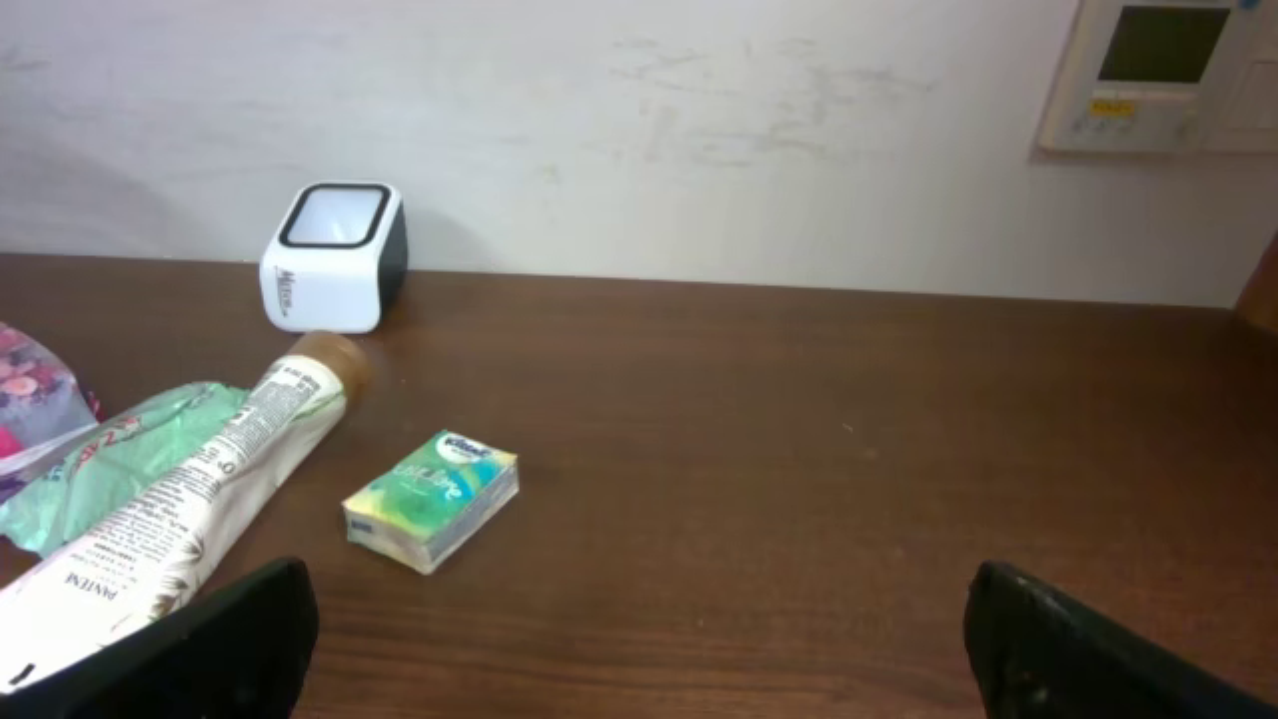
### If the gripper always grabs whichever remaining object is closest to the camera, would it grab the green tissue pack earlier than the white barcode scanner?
yes

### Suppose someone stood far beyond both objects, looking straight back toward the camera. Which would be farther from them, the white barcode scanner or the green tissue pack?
the green tissue pack

